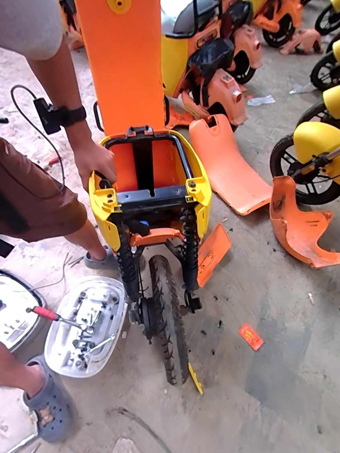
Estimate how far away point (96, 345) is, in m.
0.847
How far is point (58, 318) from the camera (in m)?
0.811
